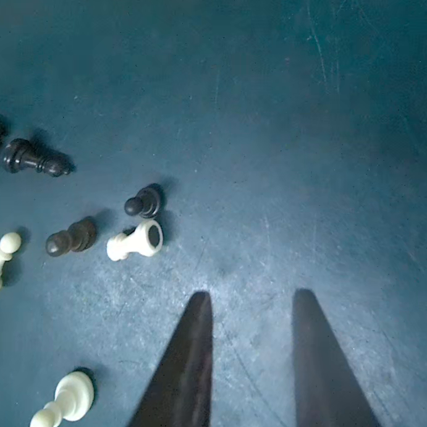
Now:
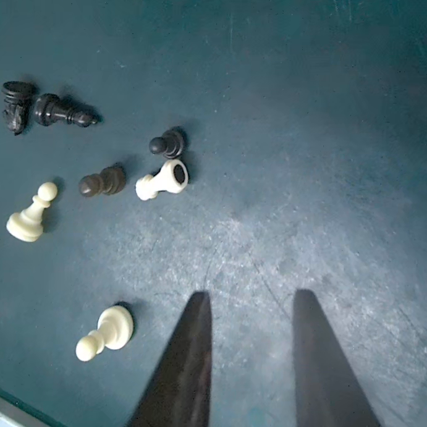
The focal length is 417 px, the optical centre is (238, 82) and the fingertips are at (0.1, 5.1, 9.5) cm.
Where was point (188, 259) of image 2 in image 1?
[157, 326]
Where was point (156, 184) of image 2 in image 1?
[128, 245]
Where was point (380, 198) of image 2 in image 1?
[359, 275]
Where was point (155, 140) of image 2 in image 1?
[131, 201]
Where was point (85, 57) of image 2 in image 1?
[61, 102]
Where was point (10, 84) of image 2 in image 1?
out of view
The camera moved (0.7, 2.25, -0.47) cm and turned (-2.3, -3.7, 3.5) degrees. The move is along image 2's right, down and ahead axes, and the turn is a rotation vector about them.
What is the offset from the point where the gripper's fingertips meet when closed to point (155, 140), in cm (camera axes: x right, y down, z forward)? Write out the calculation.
In image 1: (131, 201)
Lens distortion: small, but non-square pixels can throw off triangulation
Depth by eye ≈ 22.9 cm
Right of the camera ≈ -4.6 cm
Down from the camera ≈ 3.0 cm
From the fingertips = (right, down, depth) − fingertips = (-4.6, 3.0, 22.9) − (0.1, 5.1, 9.5) = (-4.7, -2.1, 13.4) cm
Would closing now pinch that exact spot? no
